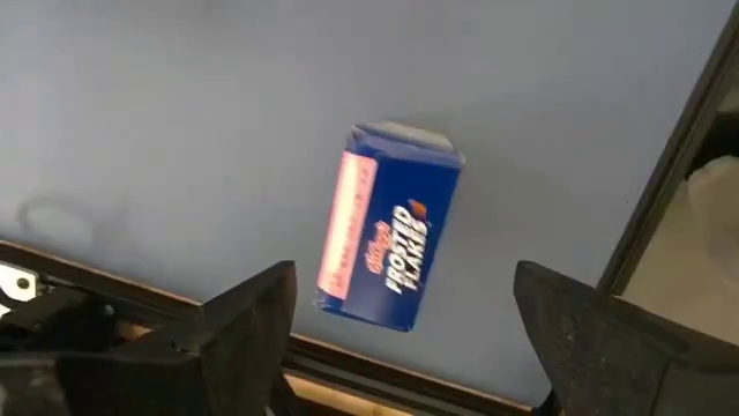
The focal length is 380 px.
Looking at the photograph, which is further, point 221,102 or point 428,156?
point 221,102

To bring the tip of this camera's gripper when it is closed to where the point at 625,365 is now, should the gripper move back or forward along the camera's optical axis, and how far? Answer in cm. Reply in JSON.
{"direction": "back", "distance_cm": 4.4}

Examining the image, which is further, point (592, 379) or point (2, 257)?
point (2, 257)

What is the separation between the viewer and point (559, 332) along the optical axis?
85 millimetres

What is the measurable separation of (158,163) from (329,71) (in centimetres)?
14.4

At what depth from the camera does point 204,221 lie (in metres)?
0.281

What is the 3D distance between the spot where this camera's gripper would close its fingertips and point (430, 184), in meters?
0.037

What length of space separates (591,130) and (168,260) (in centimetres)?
31.9

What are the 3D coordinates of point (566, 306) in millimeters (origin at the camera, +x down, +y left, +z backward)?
(21, -42, -82)

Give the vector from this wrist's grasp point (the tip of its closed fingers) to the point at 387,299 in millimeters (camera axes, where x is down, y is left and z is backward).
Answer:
(15, 5, -33)

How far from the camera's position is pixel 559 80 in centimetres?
22.8

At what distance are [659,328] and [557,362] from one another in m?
0.026

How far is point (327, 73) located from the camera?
24.3 cm

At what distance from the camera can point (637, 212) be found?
24.3 centimetres

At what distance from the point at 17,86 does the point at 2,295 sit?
0.163 m

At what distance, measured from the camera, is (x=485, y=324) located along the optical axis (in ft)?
0.910

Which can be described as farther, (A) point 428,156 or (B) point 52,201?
(B) point 52,201

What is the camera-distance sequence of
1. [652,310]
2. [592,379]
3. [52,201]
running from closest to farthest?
[592,379]
[652,310]
[52,201]

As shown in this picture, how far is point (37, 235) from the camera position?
0.991 feet

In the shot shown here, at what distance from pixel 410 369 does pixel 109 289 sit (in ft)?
0.808

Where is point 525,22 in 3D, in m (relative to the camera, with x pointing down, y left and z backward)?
(-0.113, -0.092, -0.222)

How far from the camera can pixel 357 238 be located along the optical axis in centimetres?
13.8

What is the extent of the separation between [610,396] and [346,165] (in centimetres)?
9.7

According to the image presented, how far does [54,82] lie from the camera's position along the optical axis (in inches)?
10.47

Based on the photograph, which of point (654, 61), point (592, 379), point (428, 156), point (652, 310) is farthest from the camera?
point (652, 310)

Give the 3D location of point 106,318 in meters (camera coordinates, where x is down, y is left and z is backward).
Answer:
(0.083, 0.206, -0.286)

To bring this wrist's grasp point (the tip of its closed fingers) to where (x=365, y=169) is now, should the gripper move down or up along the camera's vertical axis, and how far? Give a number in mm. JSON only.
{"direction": "up", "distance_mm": 34}
